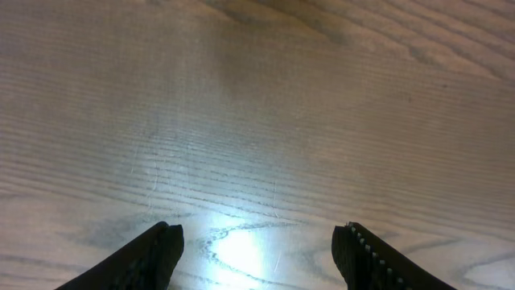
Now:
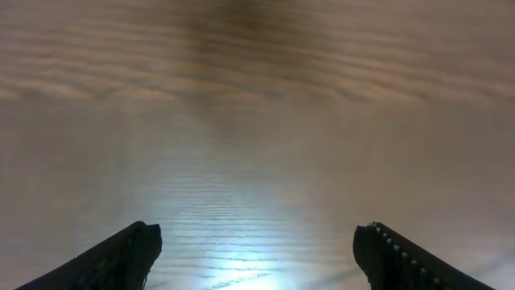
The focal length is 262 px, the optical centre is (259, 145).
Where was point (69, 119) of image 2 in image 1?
[116, 23]
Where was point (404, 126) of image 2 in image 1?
[468, 101]
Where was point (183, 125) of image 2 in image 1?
[238, 54]
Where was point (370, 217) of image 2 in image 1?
[407, 188]
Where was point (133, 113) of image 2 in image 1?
[187, 29]
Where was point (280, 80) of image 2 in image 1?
[352, 23]
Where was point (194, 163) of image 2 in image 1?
[242, 98]
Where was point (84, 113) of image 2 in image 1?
[133, 20]
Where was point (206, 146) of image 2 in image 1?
[258, 82]
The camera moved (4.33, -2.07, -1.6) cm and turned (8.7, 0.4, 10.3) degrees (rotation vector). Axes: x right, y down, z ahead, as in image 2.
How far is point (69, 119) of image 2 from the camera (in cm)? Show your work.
Match in image 1: (116, 23)
Lens distortion: small
Without the rotation = (116, 23) rotated by (-8.7, -0.4, -10.3) degrees = (105, 94)
Parallax in x = 105 - 69 = 36 px
Pixels from centre = 105 - 259 = -154 px
Depth = (focal length * move right - pixels from centre * move ahead) / parallax = (262 * 4.33 - (-154) * (-1.6)) / 36 = (1134.46 - 246.4) / 36 = 888.06 / 36 = 24.7 cm
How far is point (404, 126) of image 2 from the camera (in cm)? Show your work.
Match in image 1: (468, 101)
Lens distortion: small
Without the rotation = (468, 101) rotated by (-8.7, -0.4, -10.3) degrees = (453, 106)
Parallax in x = 453 - 404 = 49 px
Pixels from centre = 453 - 259 = 194 px
Depth = (focal length * move right - pixels from centre * move ahead) / parallax = (262 * 4.33 - 194 * (-1.6)) / 49 = (1134.46 - (-310.4)) / 49 = 1444.86 / 49 = 29.5 cm
